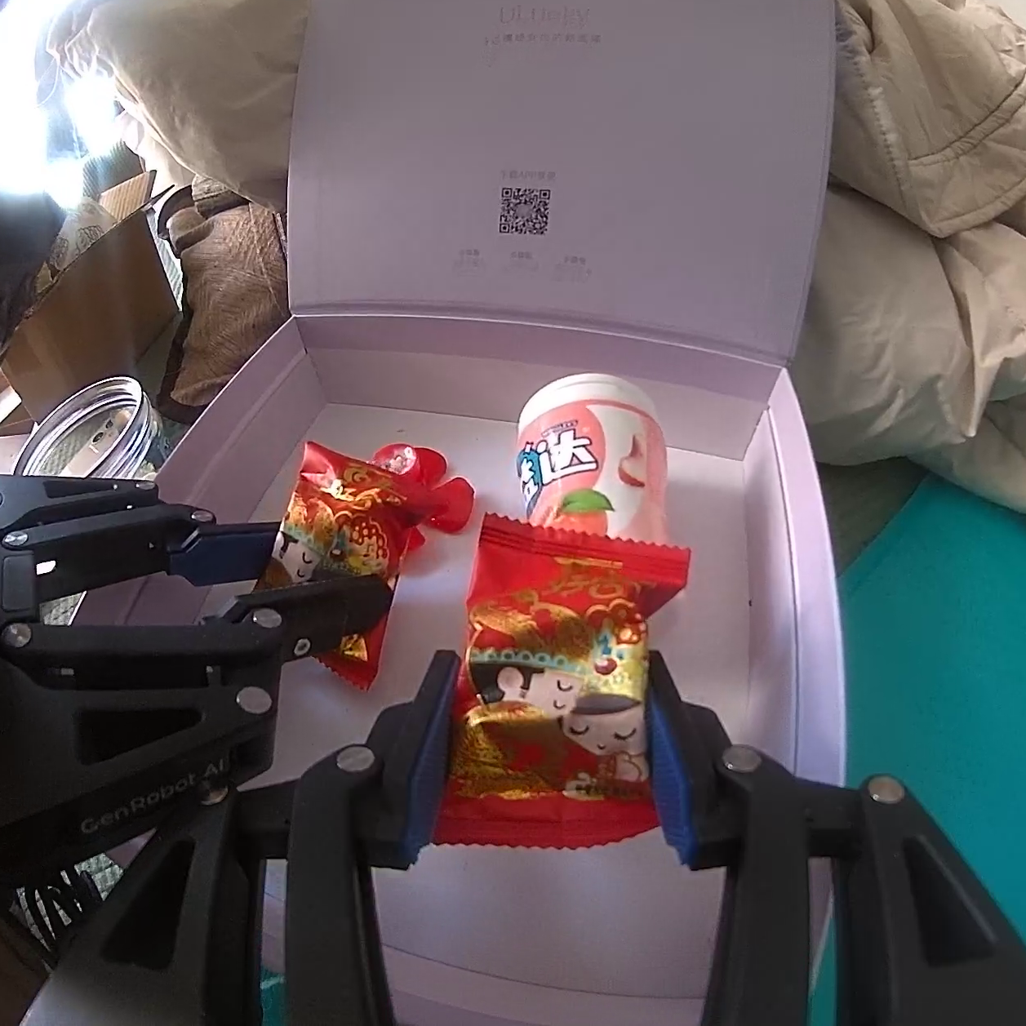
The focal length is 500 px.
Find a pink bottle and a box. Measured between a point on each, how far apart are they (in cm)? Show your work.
Pink bottle: at (592, 456), depth ≈ 14.8 cm
Box: at (661, 264), depth ≈ 16.3 cm
Difference in the image plane ≈ 8.1 cm
Depth difference = 16.3 − 14.8 = 1.5 cm
Total distance = √(difference in the image plane² + depth difference²) = √(8.1² + 1.5²) = 8.2 cm
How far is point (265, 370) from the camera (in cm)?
18.9
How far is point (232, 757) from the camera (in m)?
0.071
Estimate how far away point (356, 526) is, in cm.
14.5
